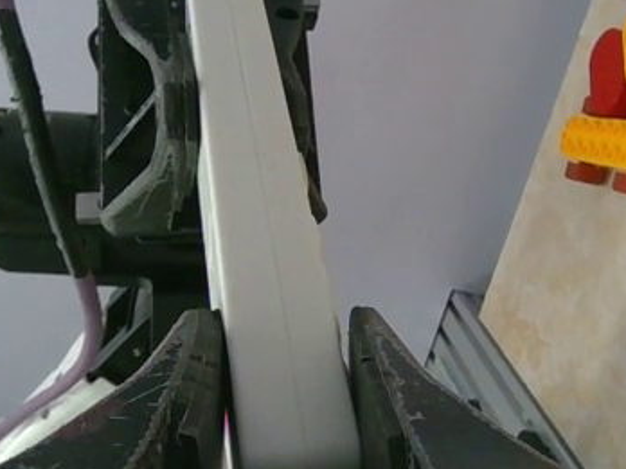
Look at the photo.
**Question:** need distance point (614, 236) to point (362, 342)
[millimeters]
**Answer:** approximately 463 mm

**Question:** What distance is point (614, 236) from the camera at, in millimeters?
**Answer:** approximately 539 mm

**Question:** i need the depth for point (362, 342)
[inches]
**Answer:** approximately 4.8 in

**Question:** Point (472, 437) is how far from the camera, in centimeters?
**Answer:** approximately 8.6 cm

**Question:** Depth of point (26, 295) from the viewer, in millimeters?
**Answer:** approximately 723 mm

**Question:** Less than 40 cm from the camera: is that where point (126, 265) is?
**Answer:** yes

